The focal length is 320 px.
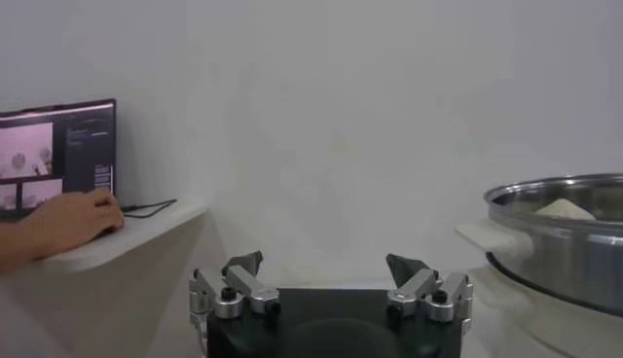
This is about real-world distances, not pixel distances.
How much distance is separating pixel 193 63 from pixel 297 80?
9.09 inches

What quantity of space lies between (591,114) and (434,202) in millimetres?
348

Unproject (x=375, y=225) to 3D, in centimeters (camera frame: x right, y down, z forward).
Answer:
(13.3, 9.6, 68.4)

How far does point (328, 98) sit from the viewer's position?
0.667m

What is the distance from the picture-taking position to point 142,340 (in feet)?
2.520

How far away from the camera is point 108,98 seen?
2.270 feet

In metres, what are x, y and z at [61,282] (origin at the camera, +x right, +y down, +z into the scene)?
(-0.608, 0.247, 0.766)

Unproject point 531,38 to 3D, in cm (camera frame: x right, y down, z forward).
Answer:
(42.9, -27.8, 62.3)

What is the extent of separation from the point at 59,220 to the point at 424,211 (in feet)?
2.048

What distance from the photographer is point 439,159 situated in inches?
25.93

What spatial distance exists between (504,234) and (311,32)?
0.530m

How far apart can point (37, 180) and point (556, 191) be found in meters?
0.963

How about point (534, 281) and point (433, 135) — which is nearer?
point (534, 281)

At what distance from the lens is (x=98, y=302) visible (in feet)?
2.511

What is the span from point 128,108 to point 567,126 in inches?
36.40

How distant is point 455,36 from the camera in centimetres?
63.4

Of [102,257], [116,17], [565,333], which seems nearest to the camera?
[565,333]

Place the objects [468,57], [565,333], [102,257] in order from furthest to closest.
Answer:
[468,57] → [102,257] → [565,333]

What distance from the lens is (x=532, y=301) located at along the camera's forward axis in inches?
12.28

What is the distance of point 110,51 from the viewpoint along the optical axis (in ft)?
2.312

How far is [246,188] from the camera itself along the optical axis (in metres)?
0.702

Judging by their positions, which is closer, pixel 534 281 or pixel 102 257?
pixel 534 281

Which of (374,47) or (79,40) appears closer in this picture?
(374,47)
